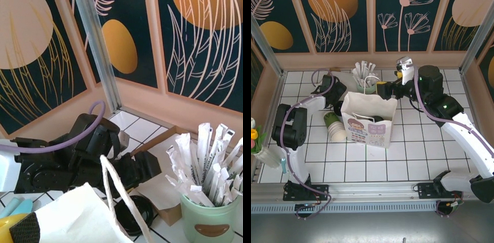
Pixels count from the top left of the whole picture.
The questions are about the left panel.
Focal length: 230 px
Relative to where the gripper currently aims, the pale-green holder at [212, 231] lies 11.7 cm to the right and 24.0 cm down.
Along the tool axis, the pale-green holder at [212, 231] sits beyond the tool tip by 21.2 cm.
